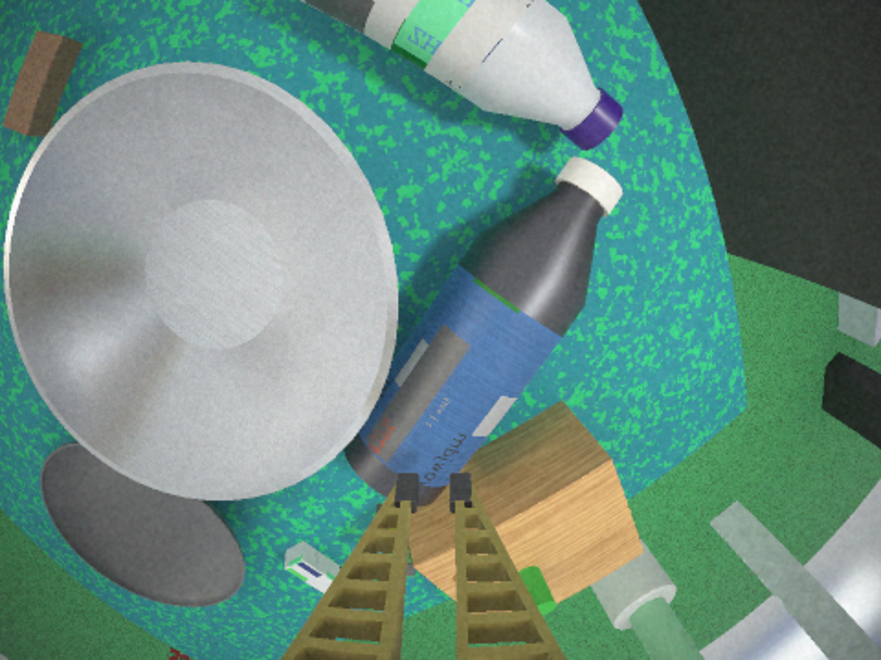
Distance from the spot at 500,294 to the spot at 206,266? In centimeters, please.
14.4cm.
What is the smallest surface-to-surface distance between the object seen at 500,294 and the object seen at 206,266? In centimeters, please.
1.8cm.
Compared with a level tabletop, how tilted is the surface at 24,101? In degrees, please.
1 deg.
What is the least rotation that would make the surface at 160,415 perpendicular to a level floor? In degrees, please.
41 deg.
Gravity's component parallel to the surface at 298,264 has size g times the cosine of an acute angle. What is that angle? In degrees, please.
44 deg.
